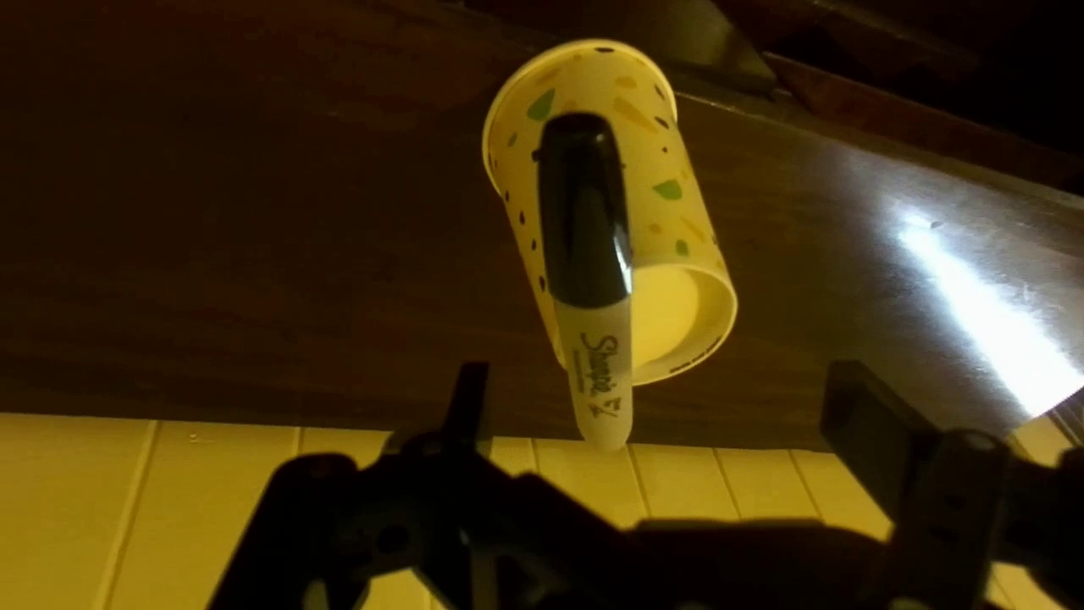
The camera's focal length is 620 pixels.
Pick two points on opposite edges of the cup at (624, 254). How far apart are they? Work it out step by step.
True size ≈ 13.0 cm
Opposite edges: (550, 49), (668, 377)
Apparent size = √((668 − 550)² + (377 − 49)²) = 349 px
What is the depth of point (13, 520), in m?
0.313
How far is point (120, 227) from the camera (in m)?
0.262
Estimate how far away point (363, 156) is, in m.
0.256
